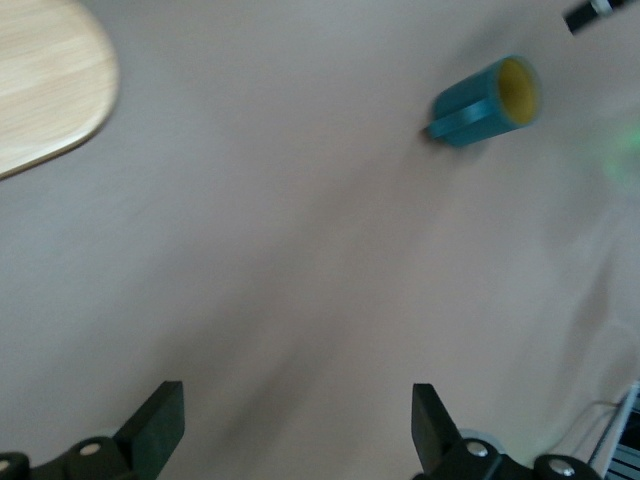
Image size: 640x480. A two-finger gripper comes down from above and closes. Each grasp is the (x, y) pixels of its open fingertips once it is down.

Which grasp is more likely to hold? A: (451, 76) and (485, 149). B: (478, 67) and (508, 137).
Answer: B

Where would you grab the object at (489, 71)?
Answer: [[480, 66], [507, 137]]

